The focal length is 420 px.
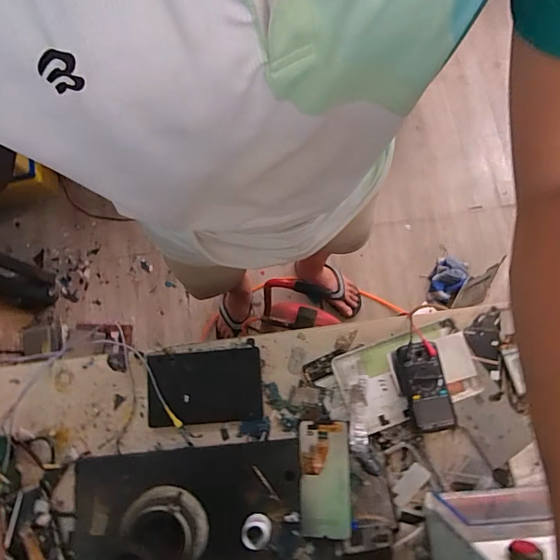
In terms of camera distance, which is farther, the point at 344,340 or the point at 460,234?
the point at 460,234

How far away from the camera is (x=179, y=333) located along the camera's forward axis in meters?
1.42

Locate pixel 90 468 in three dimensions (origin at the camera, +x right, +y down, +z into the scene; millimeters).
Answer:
(-290, 288, 640)

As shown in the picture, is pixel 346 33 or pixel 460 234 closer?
pixel 346 33

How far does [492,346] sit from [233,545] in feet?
1.59

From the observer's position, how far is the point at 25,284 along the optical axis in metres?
1.41

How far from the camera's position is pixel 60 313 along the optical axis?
1.45 m

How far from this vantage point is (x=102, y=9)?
0.18 metres

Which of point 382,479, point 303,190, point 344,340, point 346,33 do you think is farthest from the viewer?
point 344,340

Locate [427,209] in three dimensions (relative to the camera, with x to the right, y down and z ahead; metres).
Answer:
(0.530, -0.252, 1.507)

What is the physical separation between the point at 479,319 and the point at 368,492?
318 mm

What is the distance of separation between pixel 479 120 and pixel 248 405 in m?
1.39

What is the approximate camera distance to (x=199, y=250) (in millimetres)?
568

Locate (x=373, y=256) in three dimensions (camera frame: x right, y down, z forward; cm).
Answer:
(33.0, -8.4, 146.8)

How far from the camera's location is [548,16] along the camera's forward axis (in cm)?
20.8

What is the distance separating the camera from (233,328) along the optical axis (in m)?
1.38

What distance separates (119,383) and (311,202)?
0.46 metres

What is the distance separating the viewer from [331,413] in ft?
2.10

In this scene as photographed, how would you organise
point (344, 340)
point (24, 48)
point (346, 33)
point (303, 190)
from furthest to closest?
point (344, 340), point (303, 190), point (346, 33), point (24, 48)

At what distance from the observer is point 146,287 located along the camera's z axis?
147.8cm

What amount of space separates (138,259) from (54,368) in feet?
2.77

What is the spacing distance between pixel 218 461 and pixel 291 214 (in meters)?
0.42

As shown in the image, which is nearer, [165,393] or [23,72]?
[23,72]
